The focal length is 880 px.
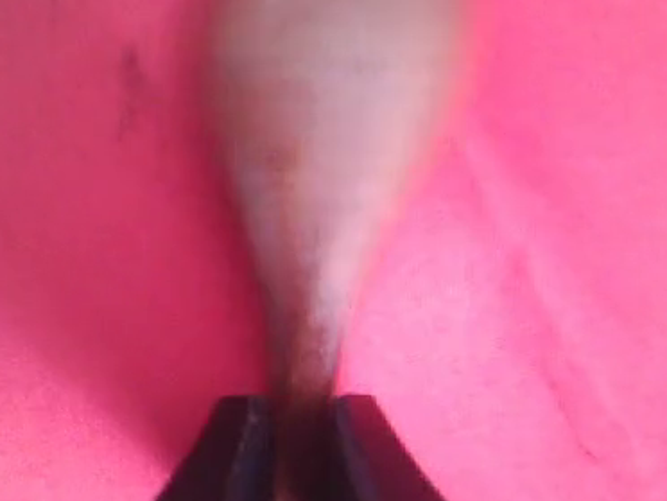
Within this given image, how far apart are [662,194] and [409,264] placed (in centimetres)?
4.1

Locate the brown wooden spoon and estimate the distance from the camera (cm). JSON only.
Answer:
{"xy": [336, 72], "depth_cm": 12.2}

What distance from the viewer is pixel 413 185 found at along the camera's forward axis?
5.05 inches

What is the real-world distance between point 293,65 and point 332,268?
29mm

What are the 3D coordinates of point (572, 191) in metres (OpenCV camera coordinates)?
(0.036, -0.009, 0.134)

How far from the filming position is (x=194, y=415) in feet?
0.406

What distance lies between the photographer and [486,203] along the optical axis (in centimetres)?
13.2

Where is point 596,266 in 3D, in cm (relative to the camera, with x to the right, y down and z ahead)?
(3.9, 0.2, 13.5)

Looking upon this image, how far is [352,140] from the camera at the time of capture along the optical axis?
122 mm

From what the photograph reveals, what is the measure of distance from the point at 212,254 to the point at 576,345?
0.056 m

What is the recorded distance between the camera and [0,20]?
0.120 metres

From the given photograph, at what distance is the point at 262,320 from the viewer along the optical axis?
0.126m

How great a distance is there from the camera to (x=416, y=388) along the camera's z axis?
0.129m

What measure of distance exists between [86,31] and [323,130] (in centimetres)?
3.6

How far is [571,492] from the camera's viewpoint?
13.4 cm
